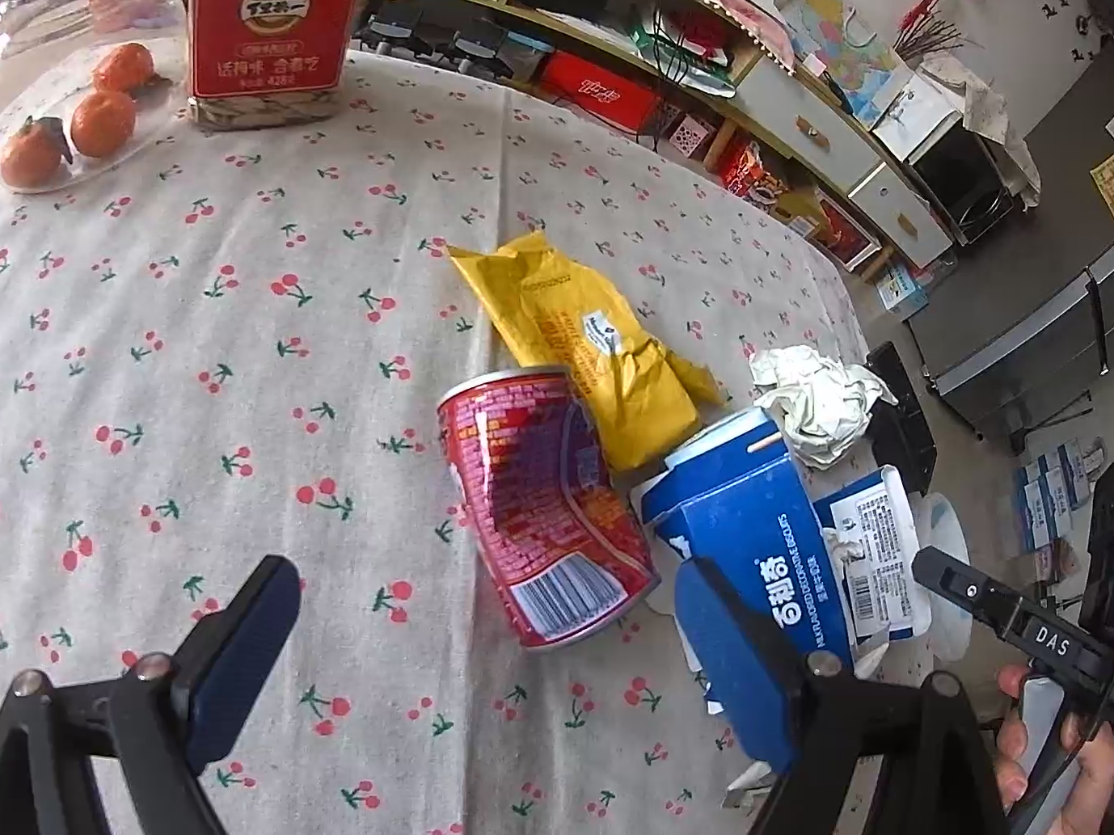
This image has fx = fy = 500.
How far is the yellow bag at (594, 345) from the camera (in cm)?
22.1
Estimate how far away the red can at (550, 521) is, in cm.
14.6
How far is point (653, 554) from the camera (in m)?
0.20
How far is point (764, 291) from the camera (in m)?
0.32
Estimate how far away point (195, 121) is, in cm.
20.0
